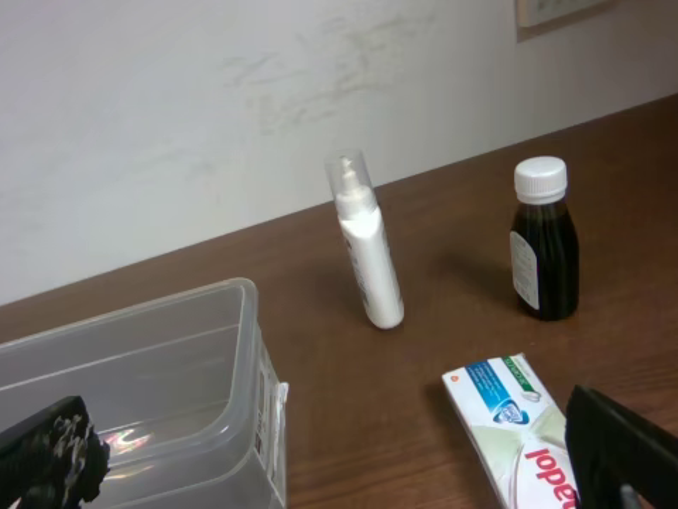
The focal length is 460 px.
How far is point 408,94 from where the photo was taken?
59.4 cm

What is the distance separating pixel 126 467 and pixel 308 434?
0.131 m

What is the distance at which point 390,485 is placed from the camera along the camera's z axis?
0.263m

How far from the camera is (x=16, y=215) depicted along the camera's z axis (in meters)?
0.585

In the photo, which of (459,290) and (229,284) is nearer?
(229,284)

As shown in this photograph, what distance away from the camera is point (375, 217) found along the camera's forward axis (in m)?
0.328

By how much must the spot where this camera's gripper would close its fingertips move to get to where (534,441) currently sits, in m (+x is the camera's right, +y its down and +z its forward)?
(0.103, 0.058, 0.138)

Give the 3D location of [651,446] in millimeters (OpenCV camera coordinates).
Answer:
(45, 27, 68)

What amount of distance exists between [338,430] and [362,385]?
0.040m

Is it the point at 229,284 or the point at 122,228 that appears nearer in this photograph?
the point at 229,284

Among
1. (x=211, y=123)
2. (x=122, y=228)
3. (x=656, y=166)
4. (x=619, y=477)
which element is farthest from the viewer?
(x=122, y=228)

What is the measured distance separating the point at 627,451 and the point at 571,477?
1.8 centimetres

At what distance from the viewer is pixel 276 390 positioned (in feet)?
1.033

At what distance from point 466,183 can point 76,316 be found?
1.653ft

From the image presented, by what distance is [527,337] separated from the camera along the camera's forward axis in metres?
0.332

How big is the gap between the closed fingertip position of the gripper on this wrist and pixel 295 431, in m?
0.233

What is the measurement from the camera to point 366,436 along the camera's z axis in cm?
29.4

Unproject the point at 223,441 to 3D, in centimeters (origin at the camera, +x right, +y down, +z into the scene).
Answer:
(-5.2, 8.5, 20.5)

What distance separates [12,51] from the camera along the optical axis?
0.499 metres

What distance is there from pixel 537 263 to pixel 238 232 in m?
0.418

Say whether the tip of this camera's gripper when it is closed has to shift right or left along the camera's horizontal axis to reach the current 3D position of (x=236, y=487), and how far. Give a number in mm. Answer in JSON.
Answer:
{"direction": "left", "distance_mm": 45}

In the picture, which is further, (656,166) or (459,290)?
(656,166)

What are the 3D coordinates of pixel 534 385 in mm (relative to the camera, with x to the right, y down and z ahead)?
(108, 73, 262)

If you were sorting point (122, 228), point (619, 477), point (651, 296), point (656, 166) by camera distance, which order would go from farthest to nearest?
point (122, 228) > point (656, 166) > point (651, 296) > point (619, 477)

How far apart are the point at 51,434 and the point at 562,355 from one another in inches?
12.15

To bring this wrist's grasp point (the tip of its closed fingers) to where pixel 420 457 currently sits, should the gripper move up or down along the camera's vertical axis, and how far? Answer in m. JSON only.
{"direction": "down", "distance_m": 0.085}

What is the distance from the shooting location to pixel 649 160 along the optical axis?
0.497m
